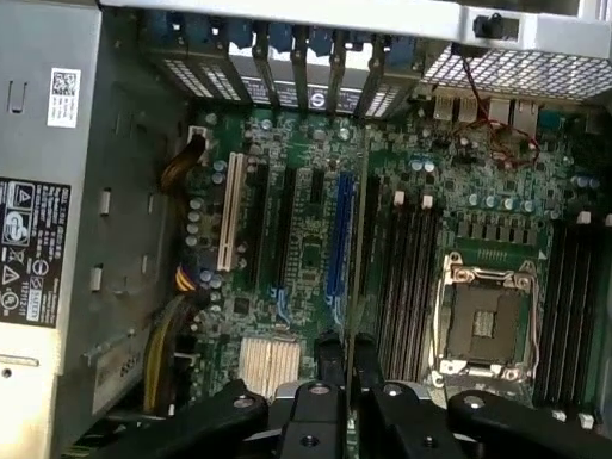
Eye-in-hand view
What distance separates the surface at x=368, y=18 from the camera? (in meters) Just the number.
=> 0.199
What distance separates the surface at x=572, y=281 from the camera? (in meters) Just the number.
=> 0.348
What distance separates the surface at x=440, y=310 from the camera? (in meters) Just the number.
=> 0.351
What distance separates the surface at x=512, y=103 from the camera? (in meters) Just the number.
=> 0.321
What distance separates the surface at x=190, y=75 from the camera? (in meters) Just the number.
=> 0.284
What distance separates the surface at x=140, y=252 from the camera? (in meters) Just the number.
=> 0.289
